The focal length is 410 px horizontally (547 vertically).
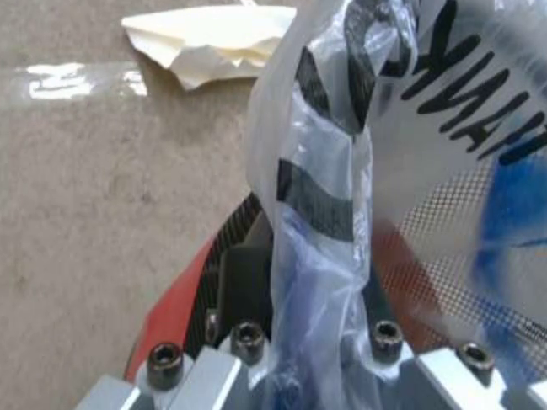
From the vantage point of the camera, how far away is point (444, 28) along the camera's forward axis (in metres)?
0.144

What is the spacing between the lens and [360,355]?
92mm

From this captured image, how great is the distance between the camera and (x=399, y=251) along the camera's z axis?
224 mm

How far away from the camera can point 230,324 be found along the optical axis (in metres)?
0.101

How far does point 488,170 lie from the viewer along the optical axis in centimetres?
19.0

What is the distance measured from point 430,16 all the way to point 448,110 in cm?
4.1

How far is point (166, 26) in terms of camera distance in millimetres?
547

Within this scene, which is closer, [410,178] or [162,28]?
[410,178]

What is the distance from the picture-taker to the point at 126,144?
0.486 meters

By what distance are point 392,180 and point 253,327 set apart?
0.119 meters

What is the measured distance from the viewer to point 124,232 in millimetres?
444

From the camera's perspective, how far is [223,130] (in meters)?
0.557

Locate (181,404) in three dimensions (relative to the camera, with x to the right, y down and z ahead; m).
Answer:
(-0.017, 0.028, 0.074)

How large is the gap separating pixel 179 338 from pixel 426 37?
0.356 feet

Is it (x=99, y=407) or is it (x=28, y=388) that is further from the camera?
(x=28, y=388)

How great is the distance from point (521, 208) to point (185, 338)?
0.546ft

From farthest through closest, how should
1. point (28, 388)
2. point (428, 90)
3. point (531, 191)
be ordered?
point (28, 388) → point (531, 191) → point (428, 90)

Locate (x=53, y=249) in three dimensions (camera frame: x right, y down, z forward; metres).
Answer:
(-0.223, 0.034, 0.404)

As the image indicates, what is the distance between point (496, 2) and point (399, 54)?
4.8 cm

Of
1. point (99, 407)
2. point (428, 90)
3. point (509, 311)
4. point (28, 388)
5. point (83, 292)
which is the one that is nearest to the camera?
point (99, 407)

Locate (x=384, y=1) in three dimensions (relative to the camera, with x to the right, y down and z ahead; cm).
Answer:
(3.0, -4.1, 11.6)

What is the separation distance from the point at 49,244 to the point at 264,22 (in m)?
0.375

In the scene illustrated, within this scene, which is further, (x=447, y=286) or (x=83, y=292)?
(x=83, y=292)
